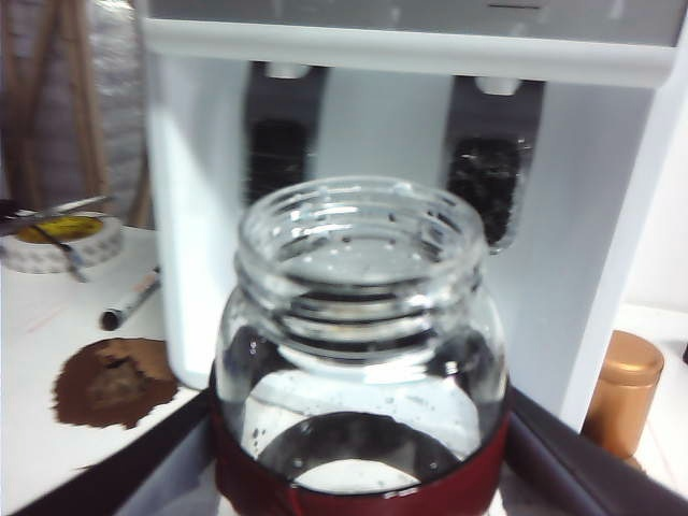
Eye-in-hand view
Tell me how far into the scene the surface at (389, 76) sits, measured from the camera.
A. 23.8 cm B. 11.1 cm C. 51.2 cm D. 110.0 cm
A

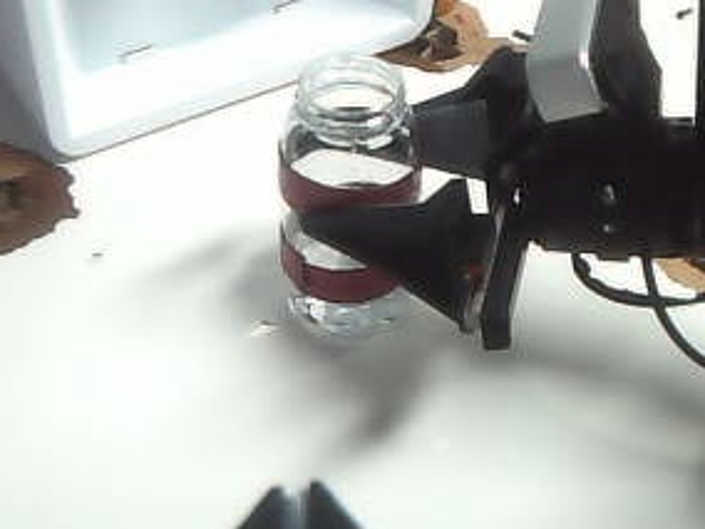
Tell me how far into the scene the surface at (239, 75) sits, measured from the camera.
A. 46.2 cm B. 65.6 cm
B

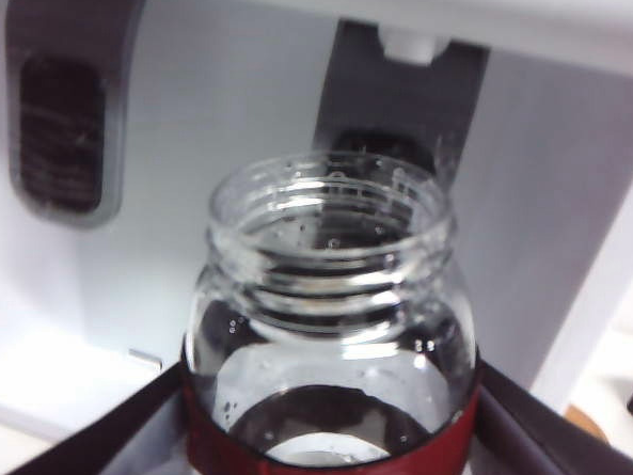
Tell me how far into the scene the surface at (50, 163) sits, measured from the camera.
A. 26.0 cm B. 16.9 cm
B

